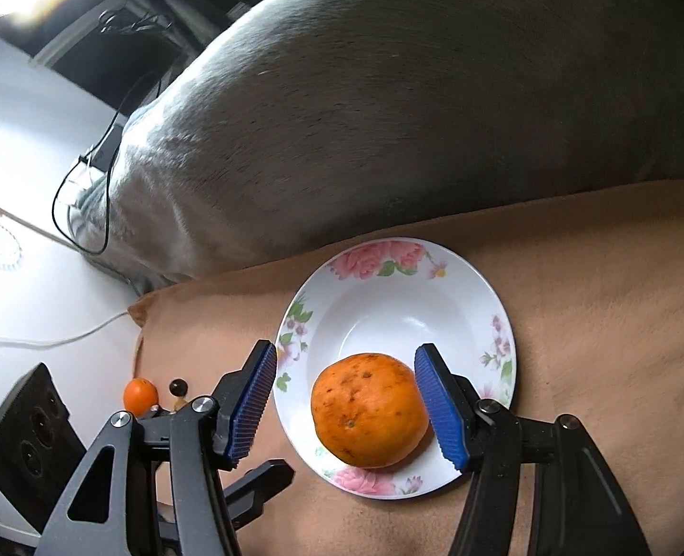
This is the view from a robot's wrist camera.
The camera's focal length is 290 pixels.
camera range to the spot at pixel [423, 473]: 0.142 m.
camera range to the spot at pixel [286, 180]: 0.175 m.
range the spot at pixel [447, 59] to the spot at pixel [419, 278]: 0.138 m.
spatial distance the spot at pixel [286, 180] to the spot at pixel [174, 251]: 0.185 m.
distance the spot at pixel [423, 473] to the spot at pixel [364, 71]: 0.213 m.
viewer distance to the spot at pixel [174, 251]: 0.282 m.
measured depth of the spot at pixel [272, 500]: 0.218 m.
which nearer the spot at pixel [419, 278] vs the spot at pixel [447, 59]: The spot at pixel [447, 59].
